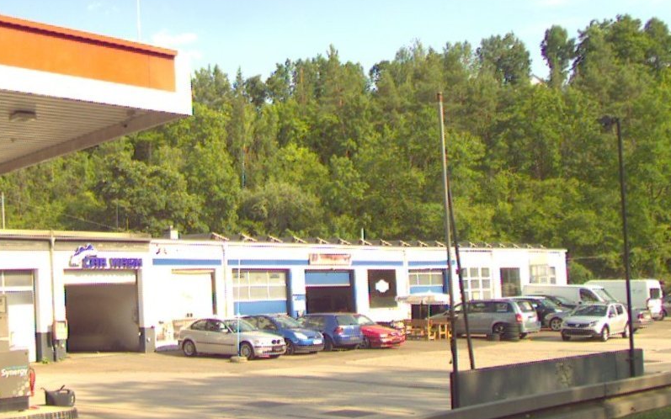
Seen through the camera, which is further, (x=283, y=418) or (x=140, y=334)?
(x=140, y=334)

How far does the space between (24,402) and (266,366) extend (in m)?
10.5

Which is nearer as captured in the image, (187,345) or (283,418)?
(283,418)

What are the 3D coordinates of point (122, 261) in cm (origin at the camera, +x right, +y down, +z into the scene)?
(-777, 178, 2990)

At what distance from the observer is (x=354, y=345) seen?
33339 mm

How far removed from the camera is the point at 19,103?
11992 millimetres

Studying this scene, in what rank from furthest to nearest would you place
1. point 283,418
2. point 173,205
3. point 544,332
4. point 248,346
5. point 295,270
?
1. point 173,205
2. point 544,332
3. point 295,270
4. point 248,346
5. point 283,418

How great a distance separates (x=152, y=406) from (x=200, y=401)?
105 centimetres

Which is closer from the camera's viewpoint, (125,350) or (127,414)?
(127,414)

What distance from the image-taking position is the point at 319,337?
30.9 meters

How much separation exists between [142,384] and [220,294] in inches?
549

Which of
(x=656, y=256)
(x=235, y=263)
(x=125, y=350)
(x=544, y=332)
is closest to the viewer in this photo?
(x=125, y=350)

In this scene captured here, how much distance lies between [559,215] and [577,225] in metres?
1.72

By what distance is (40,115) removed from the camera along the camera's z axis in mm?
12926

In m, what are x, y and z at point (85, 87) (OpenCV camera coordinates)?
(-3.48, -1.68, 11.40)

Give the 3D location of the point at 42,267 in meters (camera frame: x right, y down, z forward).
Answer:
(-9.97, 1.87, 27.38)

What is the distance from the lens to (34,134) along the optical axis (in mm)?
14288

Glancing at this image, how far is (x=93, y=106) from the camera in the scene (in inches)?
502

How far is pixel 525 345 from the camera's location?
1356 inches

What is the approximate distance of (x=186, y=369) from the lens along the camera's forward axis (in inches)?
959

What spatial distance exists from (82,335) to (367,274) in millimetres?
14534

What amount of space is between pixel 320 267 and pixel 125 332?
35.3 feet

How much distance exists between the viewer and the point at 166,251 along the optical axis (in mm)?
31852
